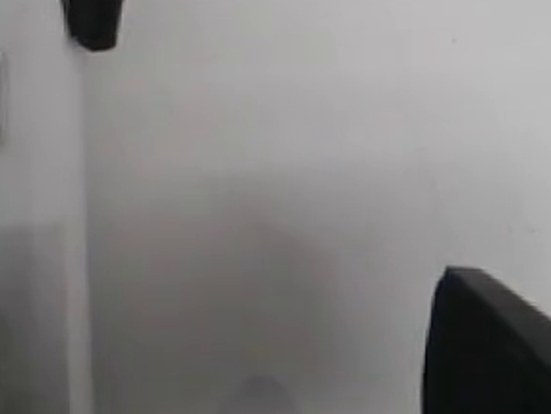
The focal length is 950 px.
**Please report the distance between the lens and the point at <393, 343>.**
16.2 cm

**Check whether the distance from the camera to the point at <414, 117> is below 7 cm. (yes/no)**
no

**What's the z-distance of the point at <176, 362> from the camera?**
15.8 cm

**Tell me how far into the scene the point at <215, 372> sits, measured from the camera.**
15.8 cm

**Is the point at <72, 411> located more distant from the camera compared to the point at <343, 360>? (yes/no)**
no

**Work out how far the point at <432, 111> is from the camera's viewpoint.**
17.3 cm

